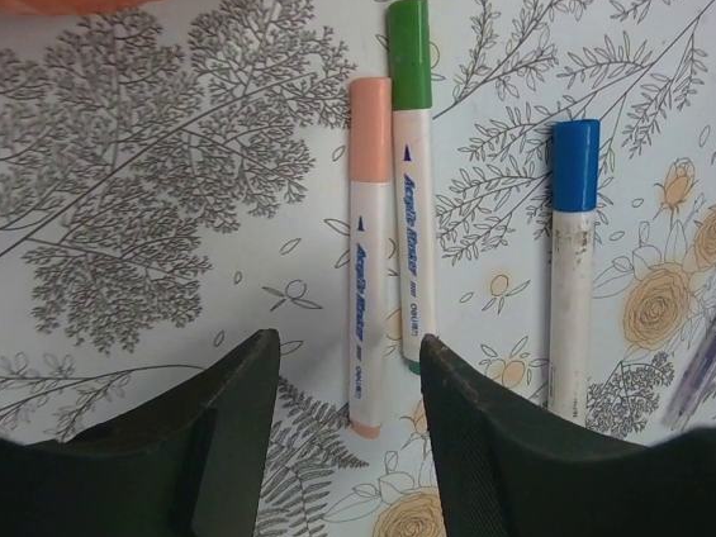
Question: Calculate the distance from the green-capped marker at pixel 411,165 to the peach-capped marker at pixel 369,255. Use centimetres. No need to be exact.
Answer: Roughly 3 centimetres.

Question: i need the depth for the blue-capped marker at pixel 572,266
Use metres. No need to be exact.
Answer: Roughly 0.18 metres.

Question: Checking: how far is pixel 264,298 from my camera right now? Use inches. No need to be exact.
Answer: Roughly 6 inches.

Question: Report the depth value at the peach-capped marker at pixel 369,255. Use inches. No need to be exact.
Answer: Roughly 6 inches.

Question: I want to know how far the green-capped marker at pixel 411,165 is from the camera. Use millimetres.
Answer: Roughly 157 millimetres.

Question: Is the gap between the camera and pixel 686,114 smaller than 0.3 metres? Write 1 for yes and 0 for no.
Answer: 1

